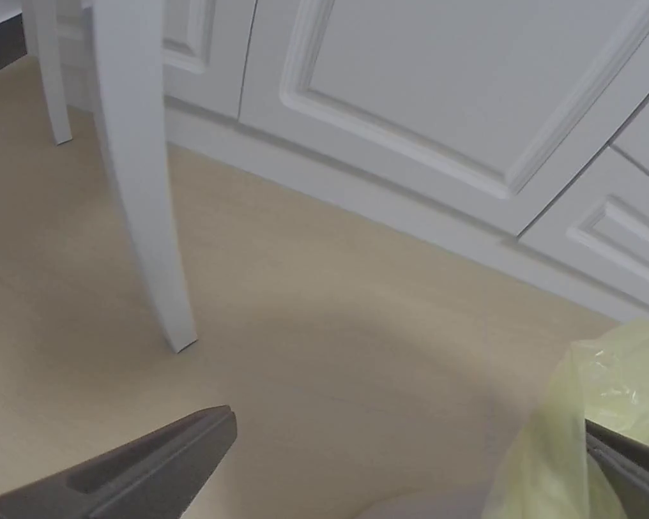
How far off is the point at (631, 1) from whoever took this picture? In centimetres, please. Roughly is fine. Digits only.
16

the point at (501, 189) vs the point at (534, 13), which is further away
point at (501, 189)

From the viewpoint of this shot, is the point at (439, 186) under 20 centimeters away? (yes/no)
no

